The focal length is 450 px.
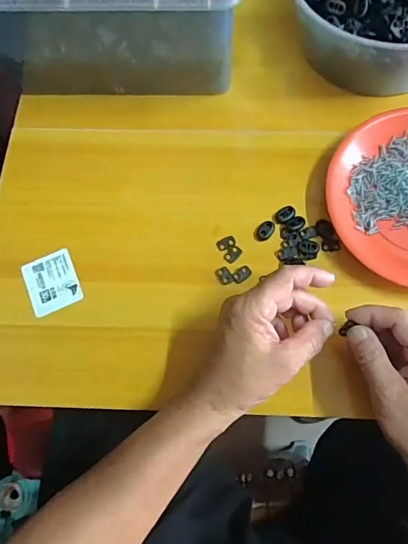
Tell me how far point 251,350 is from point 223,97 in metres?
0.360

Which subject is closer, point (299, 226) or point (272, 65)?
point (299, 226)

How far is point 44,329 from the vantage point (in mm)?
453

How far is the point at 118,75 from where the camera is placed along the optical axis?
0.504 metres

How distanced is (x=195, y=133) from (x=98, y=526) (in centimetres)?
44.6

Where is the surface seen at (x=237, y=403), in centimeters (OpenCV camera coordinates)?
(2.7, 9.9, 34.1)

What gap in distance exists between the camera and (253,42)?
20.45 inches

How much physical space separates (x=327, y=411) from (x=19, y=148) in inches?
17.20

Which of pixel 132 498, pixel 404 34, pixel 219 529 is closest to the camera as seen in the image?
pixel 132 498

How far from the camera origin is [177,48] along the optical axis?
46.0 centimetres

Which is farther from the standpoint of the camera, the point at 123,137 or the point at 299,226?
the point at 123,137

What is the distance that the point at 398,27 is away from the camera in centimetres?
41.0

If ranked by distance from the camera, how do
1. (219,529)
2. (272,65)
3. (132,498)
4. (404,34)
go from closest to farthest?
(132,498) → (404,34) → (219,529) → (272,65)

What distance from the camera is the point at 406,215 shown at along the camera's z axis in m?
0.433

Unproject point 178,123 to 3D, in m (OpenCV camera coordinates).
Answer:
(-0.031, -0.192, 0.582)

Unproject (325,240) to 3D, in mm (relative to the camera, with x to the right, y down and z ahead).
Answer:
(125, -32, 443)

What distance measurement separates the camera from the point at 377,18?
417mm

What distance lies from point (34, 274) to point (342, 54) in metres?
0.385

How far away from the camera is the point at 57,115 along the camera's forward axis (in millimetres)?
554

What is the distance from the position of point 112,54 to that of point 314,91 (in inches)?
9.26

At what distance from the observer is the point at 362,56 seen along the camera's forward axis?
431mm

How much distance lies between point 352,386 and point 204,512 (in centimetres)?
21.0

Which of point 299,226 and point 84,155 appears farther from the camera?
point 84,155
